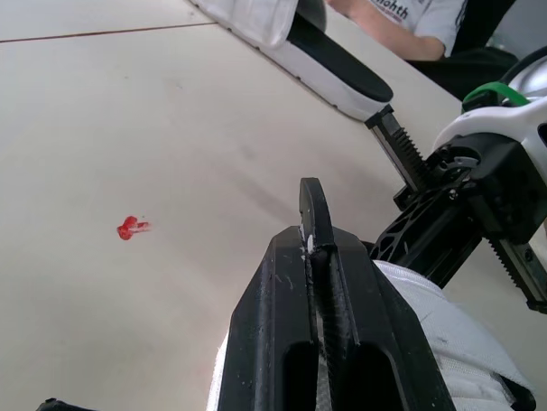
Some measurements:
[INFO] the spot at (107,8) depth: 0.274 meters.
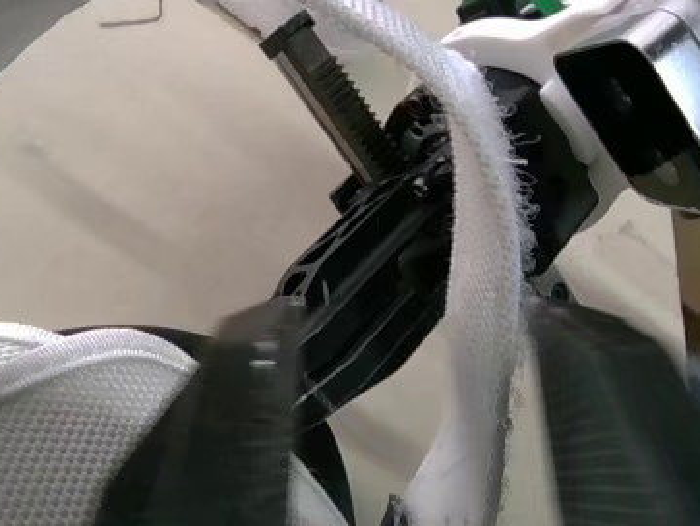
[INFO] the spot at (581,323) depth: 0.080 meters.
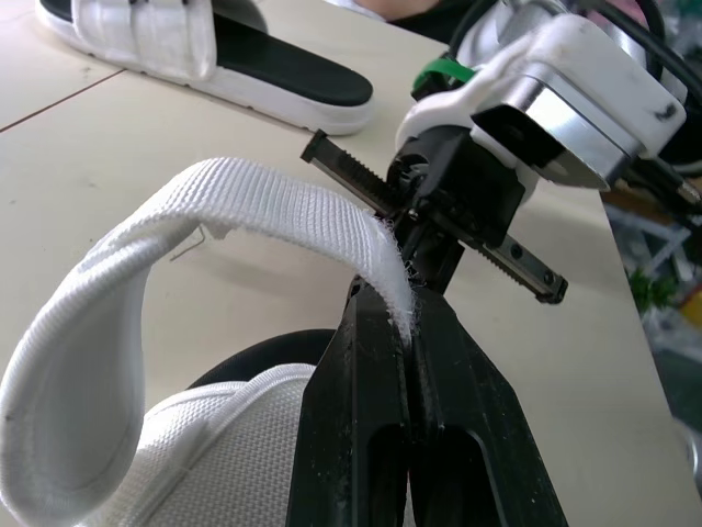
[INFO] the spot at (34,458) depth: 0.067 meters.
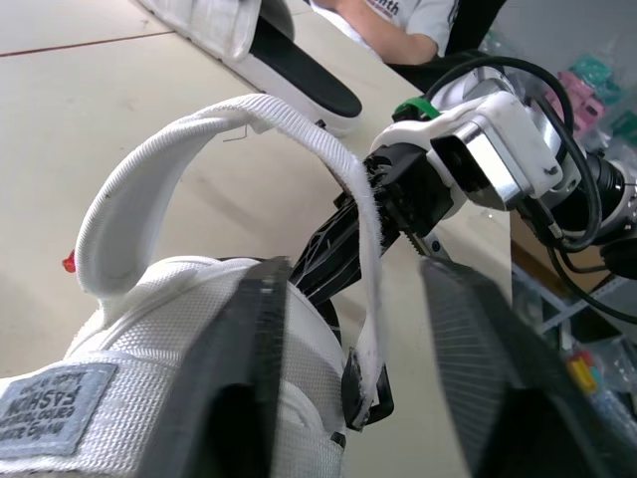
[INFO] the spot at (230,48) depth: 0.346 meters.
